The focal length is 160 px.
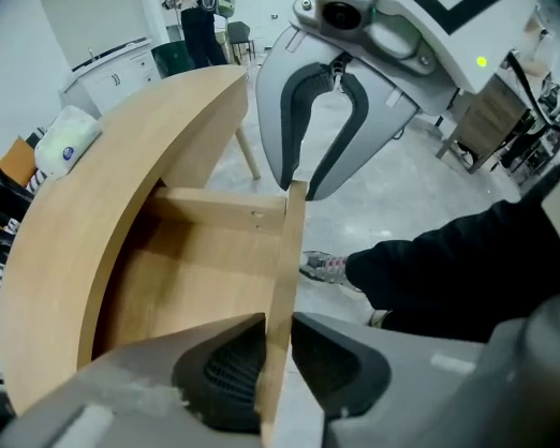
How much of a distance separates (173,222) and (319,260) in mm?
449

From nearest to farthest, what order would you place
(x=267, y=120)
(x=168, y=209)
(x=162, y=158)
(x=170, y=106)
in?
(x=267, y=120) < (x=162, y=158) < (x=168, y=209) < (x=170, y=106)

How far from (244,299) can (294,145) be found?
0.156m

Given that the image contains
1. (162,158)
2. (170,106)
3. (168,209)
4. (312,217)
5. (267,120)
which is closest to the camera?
(267,120)

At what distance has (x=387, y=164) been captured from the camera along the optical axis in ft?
2.688

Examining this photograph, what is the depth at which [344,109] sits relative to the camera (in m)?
1.141

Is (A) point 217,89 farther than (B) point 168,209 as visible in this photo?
Yes

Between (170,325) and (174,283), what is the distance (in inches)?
1.97

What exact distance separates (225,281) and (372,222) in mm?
668

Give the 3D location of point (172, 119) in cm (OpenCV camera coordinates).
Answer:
(-15.3, -15.4, 18.4)

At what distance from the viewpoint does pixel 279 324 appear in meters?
0.104

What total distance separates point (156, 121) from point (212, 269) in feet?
0.791

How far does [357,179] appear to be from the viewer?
0.757 m

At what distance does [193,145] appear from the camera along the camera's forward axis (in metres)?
0.220

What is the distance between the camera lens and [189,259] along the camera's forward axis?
0.178 metres

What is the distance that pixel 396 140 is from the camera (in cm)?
94.0

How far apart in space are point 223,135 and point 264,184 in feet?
1.368

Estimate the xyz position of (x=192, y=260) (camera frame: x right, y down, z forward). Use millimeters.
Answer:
(-106, 45, 178)

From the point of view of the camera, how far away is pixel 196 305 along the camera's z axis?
15.6cm

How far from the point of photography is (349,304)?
49.5 cm

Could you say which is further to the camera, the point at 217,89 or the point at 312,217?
the point at 312,217

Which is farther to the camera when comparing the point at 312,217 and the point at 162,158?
the point at 312,217

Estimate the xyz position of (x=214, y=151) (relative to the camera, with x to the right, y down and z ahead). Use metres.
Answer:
(-0.133, -0.149, 0.300)
